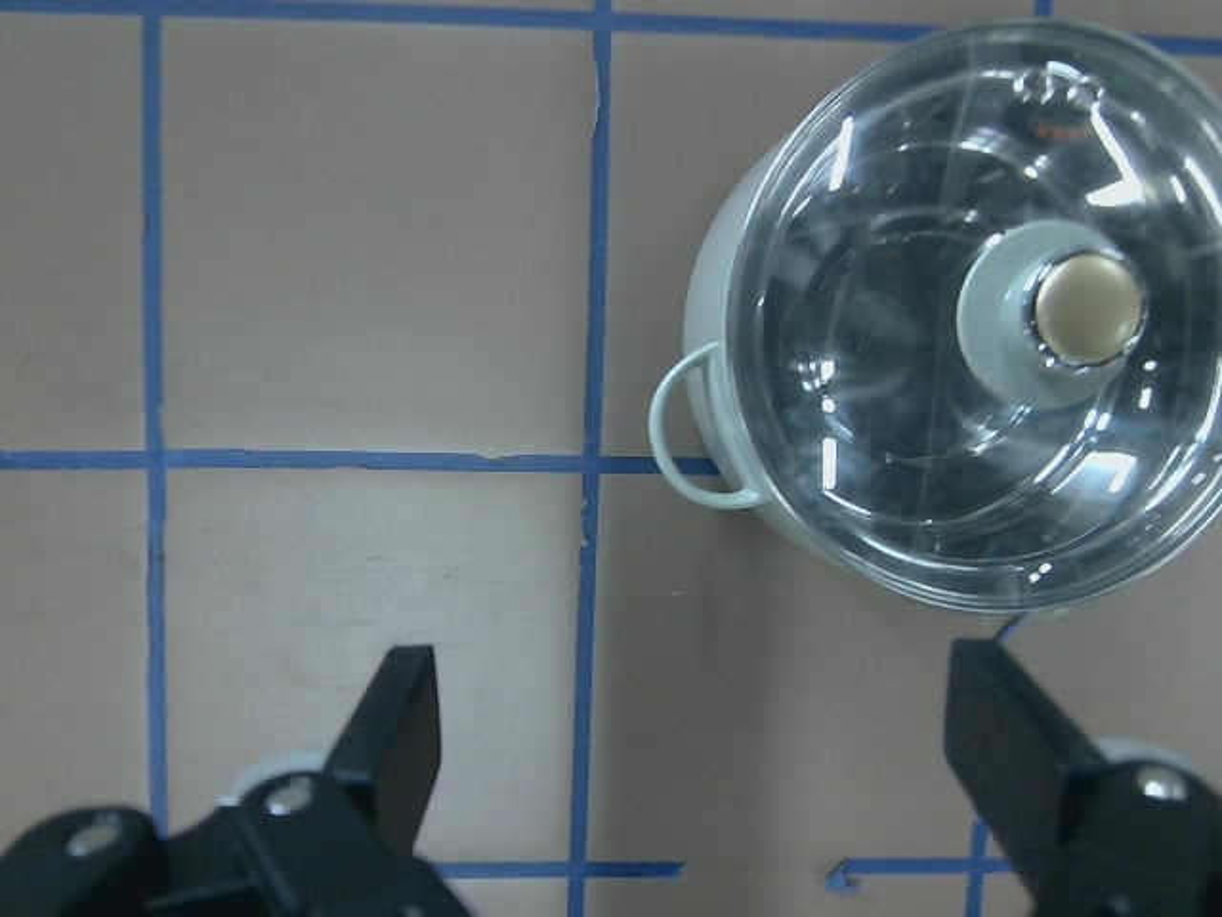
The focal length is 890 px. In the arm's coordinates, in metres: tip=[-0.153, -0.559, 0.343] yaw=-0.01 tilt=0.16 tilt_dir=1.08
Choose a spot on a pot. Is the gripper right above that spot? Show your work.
Pot: at (948, 367)
Spot straight below the gripper: (616, 486)
Gap right in the image ~ 0.161 m
Gap up in the image ~ 0.063 m
Image right, in the arm's axes = (cos(yaw), sin(yaw)) = (cos(-0.01), sin(-0.01)) = (1.000, -0.010)
Image up, in the arm's axes = (-sin(yaw), cos(yaw)) = (0.010, 1.000)
Move = gap right * image right + gap up * image up = 0.161 * (1.000, -0.010) + 0.063 * (0.010, 1.000) = (0.162, 0.061) m
Goal = tip + move = (-0.153, -0.559) + (0.162, 0.061) = (0.009, -0.498) m
Length of the move = sqrt(0.162**2 + 0.061**2) = 0.173 m
Lined up (within 0.02 m)? 0.173 >= 0.02, so no
